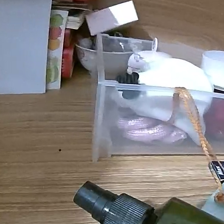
Input: Seen from the camera, which is farther off, the spot at pixel [164, 80] or the spot at pixel [11, 75]?
Output: the spot at pixel [11, 75]
Input: For this image, determine the depth of the spot at pixel [125, 110]. Measure in meters.
Output: approx. 0.199 meters
Input: Hey, which is nearer the camera, the spot at pixel [28, 169] or the spot at pixel [75, 103]?
Output: the spot at pixel [28, 169]
